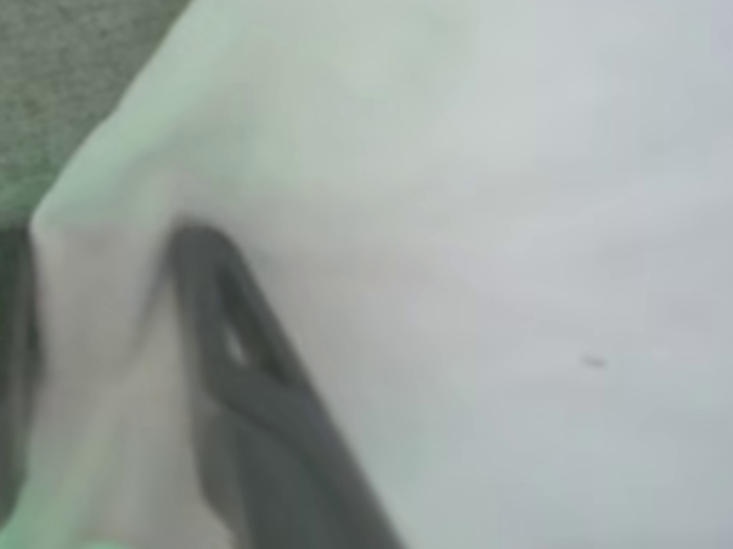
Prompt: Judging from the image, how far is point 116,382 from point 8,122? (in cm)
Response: It's about 3.0 centimetres.

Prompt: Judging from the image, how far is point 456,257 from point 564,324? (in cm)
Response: It's about 1.5 centimetres.

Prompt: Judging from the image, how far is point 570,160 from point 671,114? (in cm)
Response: It's about 1.2 centimetres.

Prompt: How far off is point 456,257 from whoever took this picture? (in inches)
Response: 4.0 inches.

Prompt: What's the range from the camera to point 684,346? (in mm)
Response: Estimated at 114 millimetres.

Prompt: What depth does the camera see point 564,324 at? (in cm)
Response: Maybe 10.9 centimetres.

